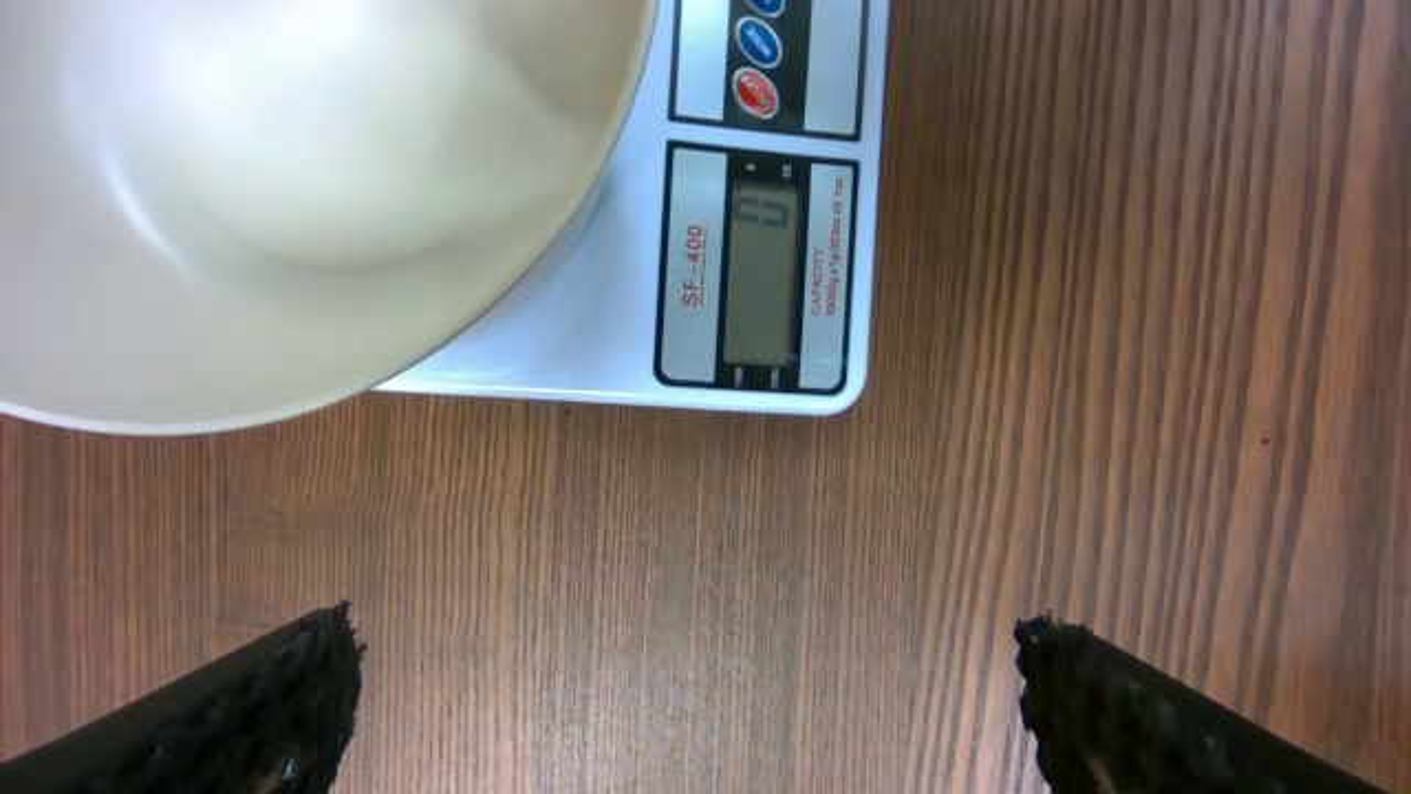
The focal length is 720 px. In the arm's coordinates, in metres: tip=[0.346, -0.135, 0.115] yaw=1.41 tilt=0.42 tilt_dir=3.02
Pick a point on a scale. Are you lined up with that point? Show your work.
Scale: at (693, 298)
Spot straight below the gripper: (710, 495)
Offset right in the picture: about -0.005 m
Offset up in the picture: about 0.058 m
Picture right, in the arm's axes = (cos(yaw), sin(yaw)) = (cos(1.41), sin(1.41)) = (0.160, 0.987)
Picture up, in the arm's axes = (-sin(yaw), cos(yaw)) = (-0.987, 0.160)
Move = offset right * picture right + offset up * picture up = -0.005 * (0.160, 0.987) + 0.058 * (-0.987, 0.160) = (-0.058, 0.004) m
New position = tip + move = (0.346, -0.135) + (-0.058, 0.004) = (0.288, -0.131) m
Length of the move = sqrt((-0.058)^2 + 0.004^2) = 0.058 m
Lined up (within 0.02 m)? 0.058 >= 0.02, so no
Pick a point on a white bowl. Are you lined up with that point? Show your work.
White bowl: at (300, 168)
Spot straight below the gripper: (710, 495)
Offset right in the picture: about -0.103 m
Offset up in the picture: about 0.088 m
Picture right, in the arm's axes = (cos(yaw), sin(yaw)) = (cos(1.41), sin(1.41)) = (0.160, 0.987)
Picture up, in the arm's axes = (-sin(yaw), cos(yaw)) = (-0.987, 0.160)
Move = offset right * picture right + offset up * picture up = -0.103 * (0.160, 0.987) + 0.088 * (-0.987, 0.160) = (-0.103, -0.088) m
New position = tip + move = (0.346, -0.135) + (-0.103, -0.088) = (0.243, -0.223) m
Length of the move = sqrt((-0.103)^2 + (-0.088)^2) = 0.135 m
Lined up (within 0.02 m)? 0.135 >= 0.02, so no
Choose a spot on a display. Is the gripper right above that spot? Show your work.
Display: at (761, 199)
Spot straight below the gripper: (710, 495)
Offset right in the picture: about 0.014 m
Offset up in the picture: about 0.086 m
Picture right, in the arm's axes = (cos(yaw), sin(yaw)) = (cos(1.41), sin(1.41)) = (0.160, 0.987)
Picture up, in the arm's axes = (-sin(yaw), cos(yaw)) = (-0.987, 0.160)
Move = offset right * picture right + offset up * picture up = 0.014 * (0.160, 0.987) + 0.086 * (-0.987, 0.160) = (-0.083, 0.028) m
New position = tip + move = (0.346, -0.135) + (-0.083, 0.028) = (0.263, -0.107) m
Length of the move = sqrt((-0.083)^2 + 0.028^2) = 0.088 m
Lined up (within 0.02 m)? 0.088 >= 0.02, so no
